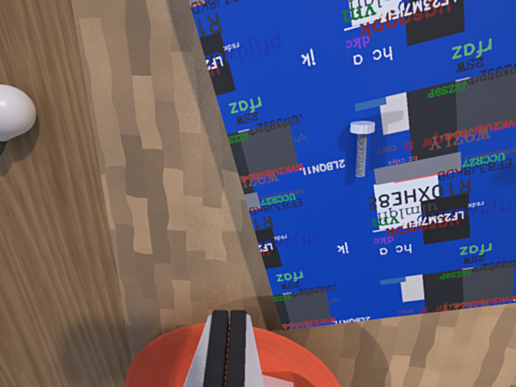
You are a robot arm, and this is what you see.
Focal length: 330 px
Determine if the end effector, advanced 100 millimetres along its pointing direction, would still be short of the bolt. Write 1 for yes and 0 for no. 0
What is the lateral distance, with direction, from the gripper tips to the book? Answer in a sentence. It's 99 millimetres to the right.
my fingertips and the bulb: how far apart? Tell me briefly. Roughly 171 millimetres.
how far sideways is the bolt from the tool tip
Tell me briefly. About 66 millimetres to the right, I think.
